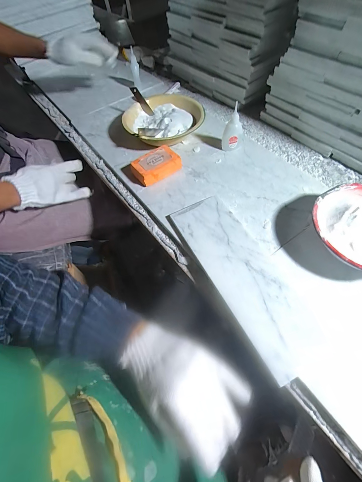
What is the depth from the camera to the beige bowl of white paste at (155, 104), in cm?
59.3
